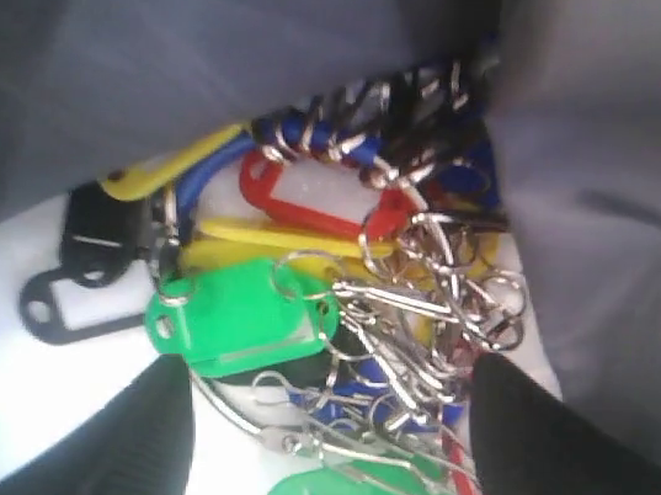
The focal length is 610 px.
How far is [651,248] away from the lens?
0.120m

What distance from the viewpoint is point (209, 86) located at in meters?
0.116

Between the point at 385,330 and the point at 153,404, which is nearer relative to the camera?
the point at 153,404

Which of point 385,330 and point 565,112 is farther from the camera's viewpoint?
point 385,330

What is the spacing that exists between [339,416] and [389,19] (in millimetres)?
102

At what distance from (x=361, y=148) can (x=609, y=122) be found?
55 mm

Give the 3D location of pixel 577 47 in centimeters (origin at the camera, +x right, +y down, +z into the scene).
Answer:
(3.9, -3.2, 9.7)

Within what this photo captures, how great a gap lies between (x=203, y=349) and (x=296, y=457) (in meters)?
0.042

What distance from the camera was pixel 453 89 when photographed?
14.4cm

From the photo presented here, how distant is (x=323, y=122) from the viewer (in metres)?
0.146

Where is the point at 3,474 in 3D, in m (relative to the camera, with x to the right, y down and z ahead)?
(-0.092, 0.064, 0.172)

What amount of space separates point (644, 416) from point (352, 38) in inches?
3.76

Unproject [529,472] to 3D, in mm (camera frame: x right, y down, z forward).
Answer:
(30, 33, 91)

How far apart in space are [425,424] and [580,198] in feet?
0.243

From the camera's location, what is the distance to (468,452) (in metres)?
0.159

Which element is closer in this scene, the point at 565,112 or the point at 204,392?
the point at 565,112

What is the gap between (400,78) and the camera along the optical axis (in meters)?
0.146

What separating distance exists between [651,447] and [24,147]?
14.0cm

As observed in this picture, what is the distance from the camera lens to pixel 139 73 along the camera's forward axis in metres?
0.113

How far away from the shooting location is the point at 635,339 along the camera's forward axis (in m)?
0.125

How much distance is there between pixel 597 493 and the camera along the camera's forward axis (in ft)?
0.236
